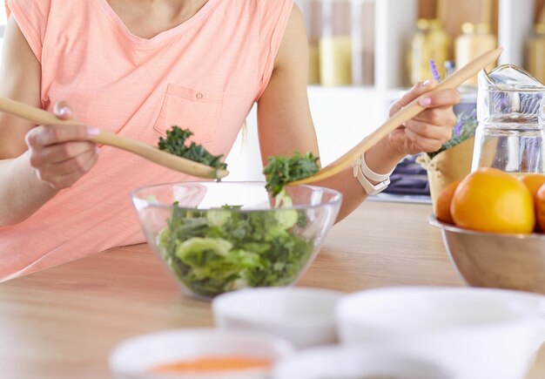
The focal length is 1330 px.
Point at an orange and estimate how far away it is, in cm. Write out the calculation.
Position in the image: (493, 203)
Edge pixels: (454, 195), (534, 212)
Apparent size = √((534 - 454)² + (212 - 195)²) = 82 px
Physical size ≈ 8.2 cm
Distance = focal length · physical size / apparent size = 1330 · 8.2 / 82 = 133.0 cm
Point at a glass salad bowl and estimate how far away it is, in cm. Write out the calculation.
Position in the image: (234, 232)
Edge pixels: (144, 230), (326, 232)
Apparent size = √((326 - 144)² + (232 - 230)²) = 182 px
Physical size ≈ 18.9 cm
Distance = focal length · physical size / apparent size = 1330 · 18.9 / 182 = 138.1 cm
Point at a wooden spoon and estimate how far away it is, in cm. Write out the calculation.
Position in the image: (401, 118)
Edge pixels: (288, 184), (501, 48)
Apparent size = √((501 - 288)² + (184 - 48)²) = 253 px
Physical size ≈ 27.8 cm
Distance = focal length · physical size / apparent size = 1330 · 27.8 / 253 = 146.1 cm
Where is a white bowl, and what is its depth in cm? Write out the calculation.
Position in the image: (281, 314)
Edge pixels: (211, 307), (333, 319)
Apparent size = √((333 - 211)² + (319 - 307)²) = 123 px
Physical size ≈ 10.6 cm
Distance = focal length · physical size / apparent size = 1330 · 10.6 / 123 = 114.6 cm
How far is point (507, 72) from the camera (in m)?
1.716
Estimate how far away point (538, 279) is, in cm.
132.8
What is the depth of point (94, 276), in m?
1.512
